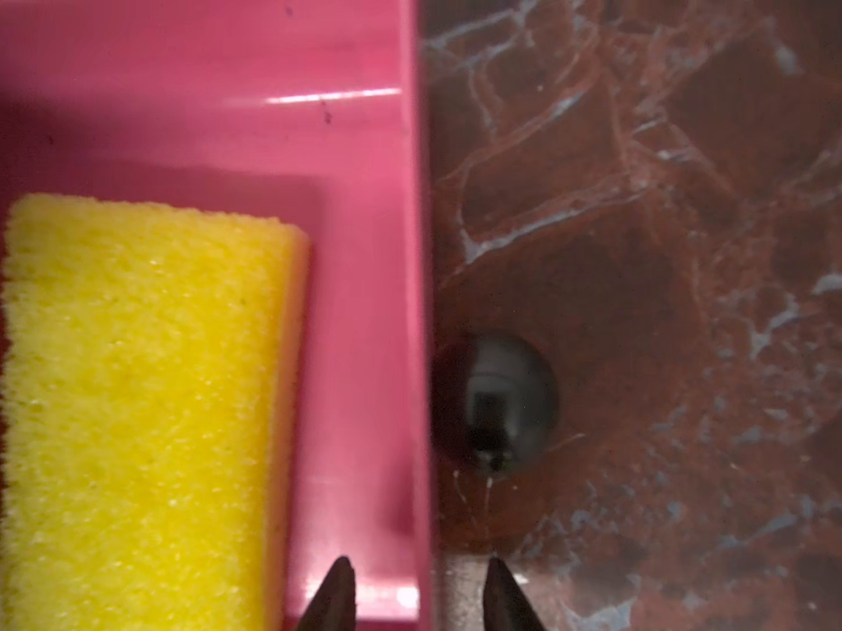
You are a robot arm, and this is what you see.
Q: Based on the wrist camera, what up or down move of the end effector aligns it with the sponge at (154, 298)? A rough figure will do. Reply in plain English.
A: Looks like 5 centimetres up.
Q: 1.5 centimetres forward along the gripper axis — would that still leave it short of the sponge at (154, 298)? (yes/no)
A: Yes.
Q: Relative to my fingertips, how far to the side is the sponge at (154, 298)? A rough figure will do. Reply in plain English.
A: For the sponge at (154, 298): 7 centimetres left.
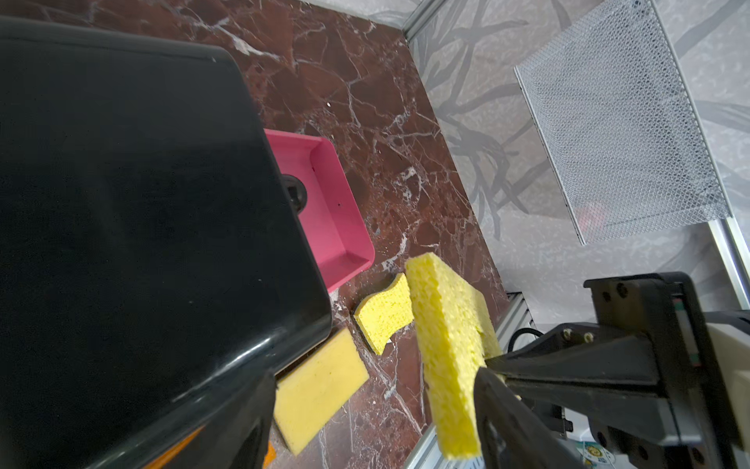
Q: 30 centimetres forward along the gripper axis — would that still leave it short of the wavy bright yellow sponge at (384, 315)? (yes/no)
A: No.
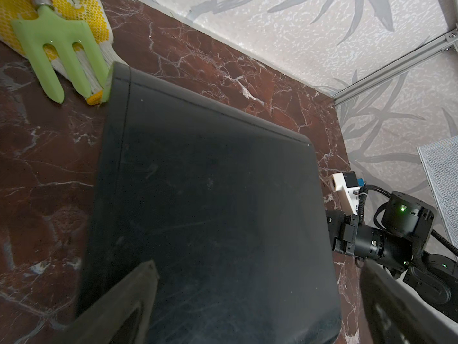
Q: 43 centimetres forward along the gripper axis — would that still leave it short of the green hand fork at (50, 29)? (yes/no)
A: No.
